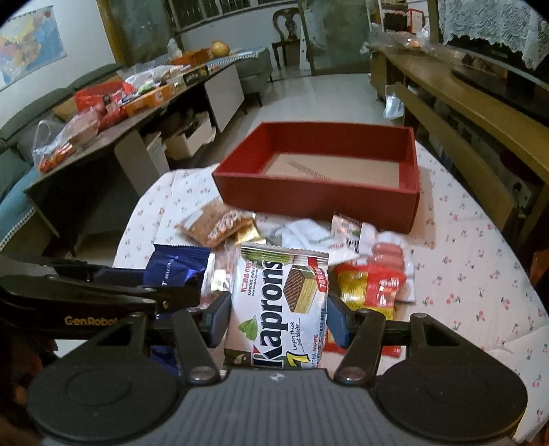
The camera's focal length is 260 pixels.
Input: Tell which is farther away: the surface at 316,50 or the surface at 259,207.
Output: Looking at the surface at 316,50 and the surface at 259,207, the one further back is the surface at 316,50.
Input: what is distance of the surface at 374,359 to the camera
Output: The surface at 374,359 has a depth from the camera of 6.2 cm.
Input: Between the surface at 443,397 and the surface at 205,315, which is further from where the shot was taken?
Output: Measured from the camera, the farther of the surface at 205,315 and the surface at 443,397 is the surface at 205,315.
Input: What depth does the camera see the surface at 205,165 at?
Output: Judging by eye, the surface at 205,165 is 116.2 cm from the camera.
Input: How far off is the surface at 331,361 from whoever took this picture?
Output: In camera coordinates, the surface at 331,361 has a depth of 22.3 cm.
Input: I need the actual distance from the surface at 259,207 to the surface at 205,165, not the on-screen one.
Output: Going straight from the surface at 259,207 to the surface at 205,165 covers 89.7 cm.
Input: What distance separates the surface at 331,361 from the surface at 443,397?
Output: The surface at 331,361 and the surface at 443,397 are 20.0 cm apart.
